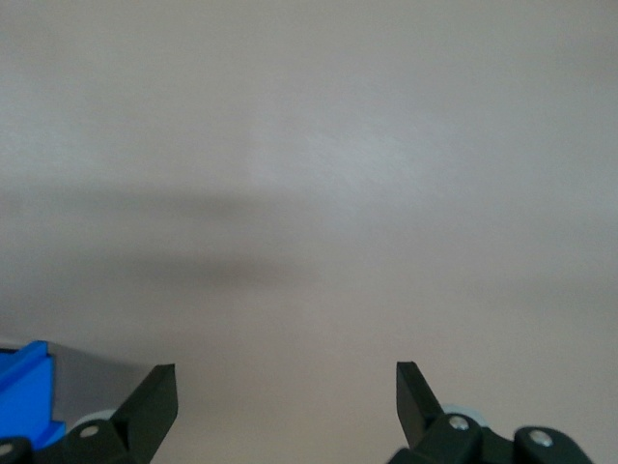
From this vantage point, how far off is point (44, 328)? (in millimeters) 493 millimetres.
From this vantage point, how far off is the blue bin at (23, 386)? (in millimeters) 440 millimetres.
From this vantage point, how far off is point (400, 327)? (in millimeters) 516 millimetres.
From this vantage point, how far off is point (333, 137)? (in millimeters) 473 millimetres.
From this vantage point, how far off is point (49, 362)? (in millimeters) 491 millimetres.
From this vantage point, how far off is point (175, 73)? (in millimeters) 453 millimetres.
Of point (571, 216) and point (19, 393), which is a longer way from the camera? Point (571, 216).
